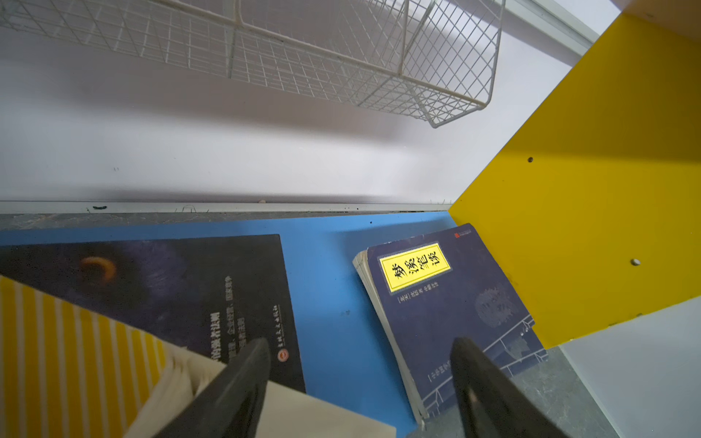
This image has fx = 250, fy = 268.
In 3D, how far are the fingertips from the cover seen at (446, 292)?
189 mm
